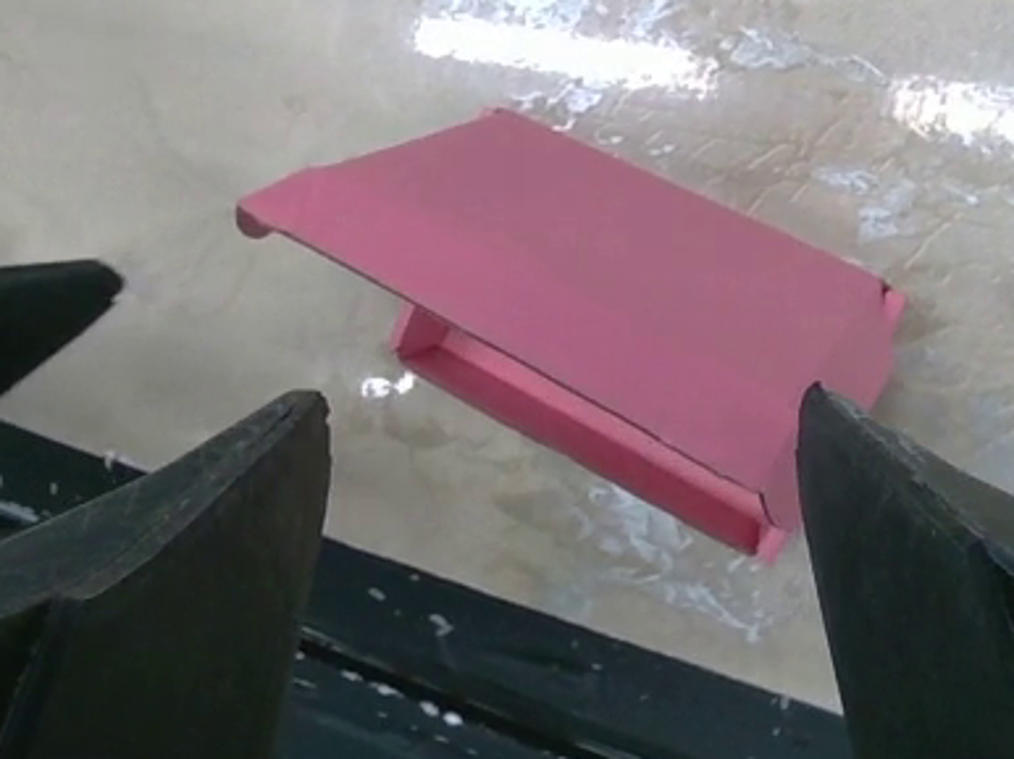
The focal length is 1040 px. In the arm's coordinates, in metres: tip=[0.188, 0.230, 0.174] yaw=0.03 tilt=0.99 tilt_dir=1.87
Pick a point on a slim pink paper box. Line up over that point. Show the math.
Slim pink paper box: at (608, 311)
Going straight down, the gripper lands at: (656, 400)
Offset right in the image ≈ -0.015 m
Offset up in the image ≈ 0.017 m
Image right, in the arm's axes = (cos(yaw), sin(yaw)) = (cos(0.03), sin(0.03)) = (1.000, 0.030)
Image up, in the arm's axes = (-sin(yaw), cos(yaw)) = (-0.030, 1.000)
Move = offset right × image right + offset up × image up = -0.015 × (1.000, 0.030) + 0.017 × (-0.030, 1.000) = (-0.016, 0.017) m
Target = tip + move = (0.188, 0.230) + (-0.016, 0.017) = (0.172, 0.247) m
Length of the move = √((-0.016)² + 0.017²) = 0.023 m
Lined up before the move (within 0.02 m)? 0.023 ≥ 0.02, so no
